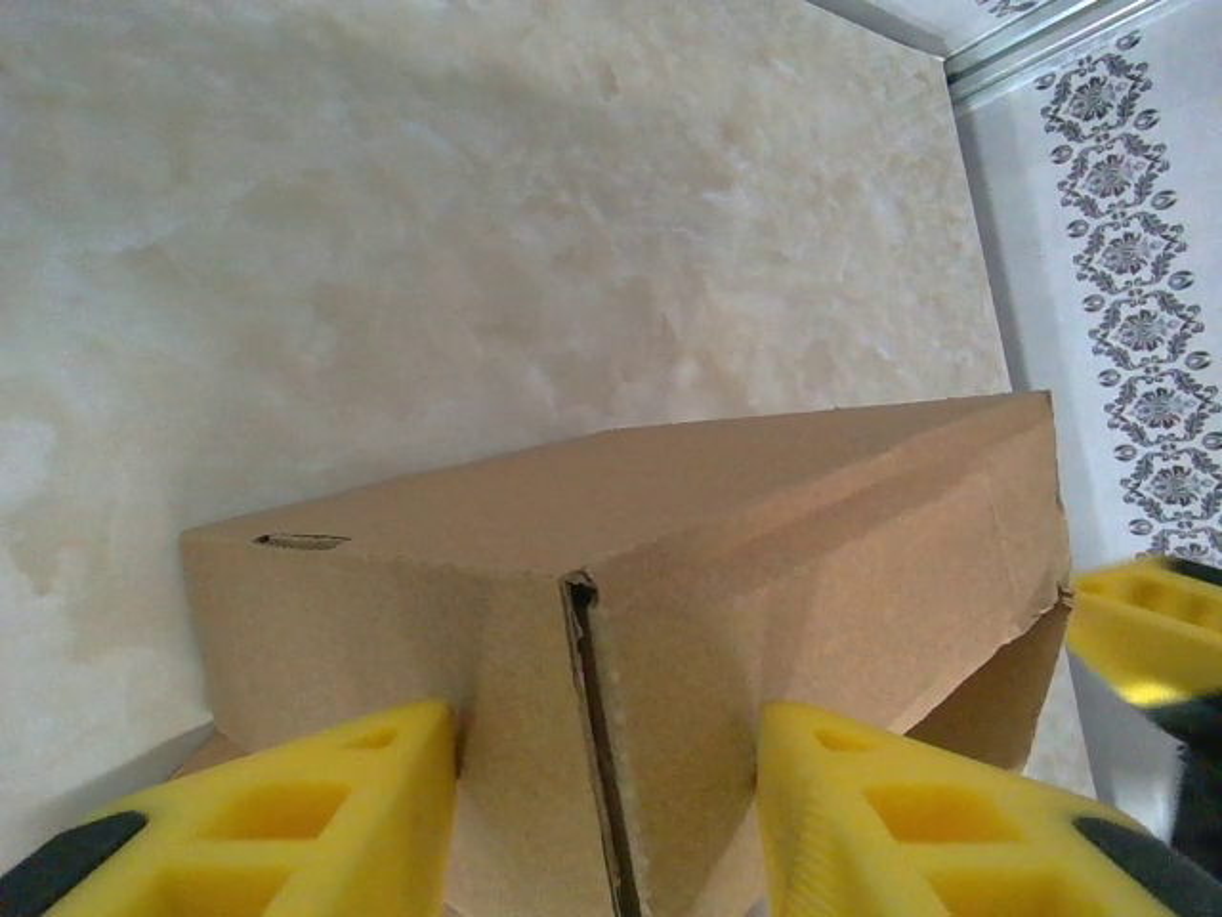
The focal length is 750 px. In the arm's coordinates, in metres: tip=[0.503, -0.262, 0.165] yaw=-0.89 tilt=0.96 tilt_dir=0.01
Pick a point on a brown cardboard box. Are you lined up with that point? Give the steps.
Brown cardboard box: pixel (608, 593)
Spot straight below the gripper: (604, 739)
Offset right in the image ≈ -0.013 m
Offset up in the image ≈ 0.017 m
Image right, in the arm's axes = (cos(yaw), sin(yaw)) = (cos(-0.89), sin(-0.89)) = (0.629, -0.777)
Image up, in the arm's axes = (-sin(yaw), cos(yaw)) = (0.777, 0.629)
Move = offset right × image right + offset up × image up = -0.013 × (0.629, -0.777) + 0.017 × (0.777, 0.629) = (0.005, 0.021) m
Target = tip + move = (0.503, -0.262) + (0.005, 0.021) = (0.508, -0.241) m
Distance to move = √(0.005² + 0.021²) = 0.022 m
Lined up (within 0.02 m)? 0.022 ≥ 0.02, so no
